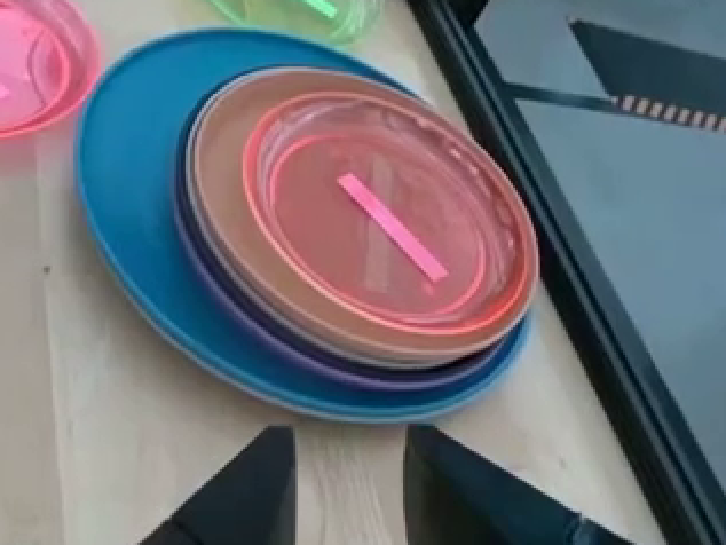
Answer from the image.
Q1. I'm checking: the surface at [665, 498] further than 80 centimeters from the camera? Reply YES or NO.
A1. NO

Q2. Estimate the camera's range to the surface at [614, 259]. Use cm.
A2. 208.9 centimeters

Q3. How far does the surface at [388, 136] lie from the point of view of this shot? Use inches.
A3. 16.8 inches

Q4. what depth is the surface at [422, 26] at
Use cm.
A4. 61.2 centimeters

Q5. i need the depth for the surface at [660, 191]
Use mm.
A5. 2407 millimeters

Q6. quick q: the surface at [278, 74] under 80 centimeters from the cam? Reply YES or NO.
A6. YES

